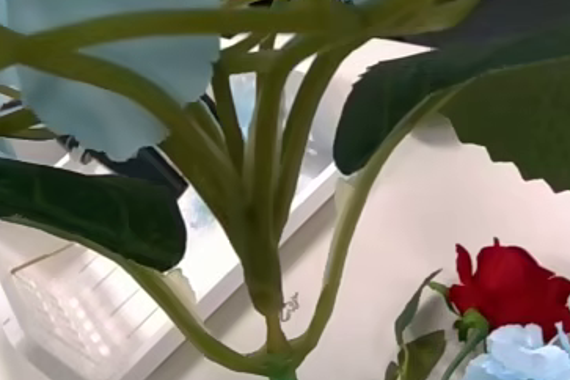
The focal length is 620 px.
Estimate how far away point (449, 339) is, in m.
0.464
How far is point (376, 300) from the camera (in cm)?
52.1
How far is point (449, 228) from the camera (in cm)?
54.0
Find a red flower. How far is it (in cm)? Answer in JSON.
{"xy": [501, 288], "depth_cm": 40.2}
